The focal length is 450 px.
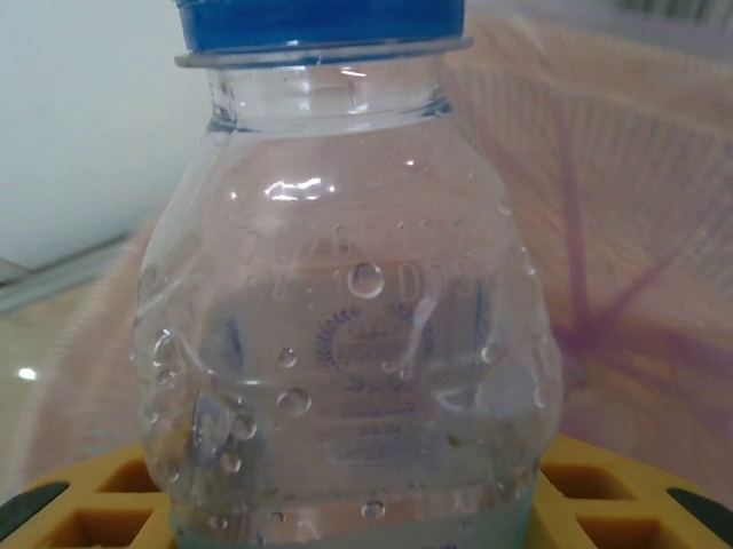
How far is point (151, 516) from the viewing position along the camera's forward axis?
0.058 metres

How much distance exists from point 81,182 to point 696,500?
2.223ft

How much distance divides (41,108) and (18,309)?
1.010 feet

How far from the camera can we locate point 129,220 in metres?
0.662

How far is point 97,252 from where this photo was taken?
619mm

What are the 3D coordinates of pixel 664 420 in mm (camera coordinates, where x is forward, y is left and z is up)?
(349, -235, -116)

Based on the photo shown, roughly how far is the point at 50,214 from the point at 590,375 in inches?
27.32

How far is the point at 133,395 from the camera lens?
1.681ft

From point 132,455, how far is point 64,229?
2.351ft

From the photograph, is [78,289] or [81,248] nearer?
[78,289]

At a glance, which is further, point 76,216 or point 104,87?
point 76,216

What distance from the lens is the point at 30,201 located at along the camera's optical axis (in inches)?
23.36

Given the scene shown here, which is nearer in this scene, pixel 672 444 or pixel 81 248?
pixel 672 444

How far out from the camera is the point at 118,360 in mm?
537

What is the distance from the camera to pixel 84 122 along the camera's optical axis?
0.497 meters

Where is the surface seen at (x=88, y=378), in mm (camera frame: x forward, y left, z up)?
(542, 333, -129)

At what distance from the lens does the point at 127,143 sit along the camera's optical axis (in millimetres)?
535

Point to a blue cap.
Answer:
[323,23]
